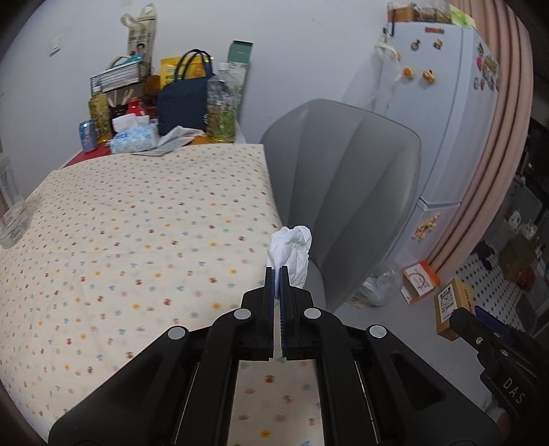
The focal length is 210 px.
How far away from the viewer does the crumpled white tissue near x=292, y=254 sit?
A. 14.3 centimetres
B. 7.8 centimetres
A

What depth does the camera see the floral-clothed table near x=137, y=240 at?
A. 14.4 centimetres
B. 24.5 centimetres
B

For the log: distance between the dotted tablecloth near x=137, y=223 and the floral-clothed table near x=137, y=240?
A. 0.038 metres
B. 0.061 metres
A

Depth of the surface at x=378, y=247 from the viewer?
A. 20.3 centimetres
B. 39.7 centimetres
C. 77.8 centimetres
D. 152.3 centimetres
B

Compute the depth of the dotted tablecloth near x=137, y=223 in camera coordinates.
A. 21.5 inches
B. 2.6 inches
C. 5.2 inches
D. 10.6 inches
D

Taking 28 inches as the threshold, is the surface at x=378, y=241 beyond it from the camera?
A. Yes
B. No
B

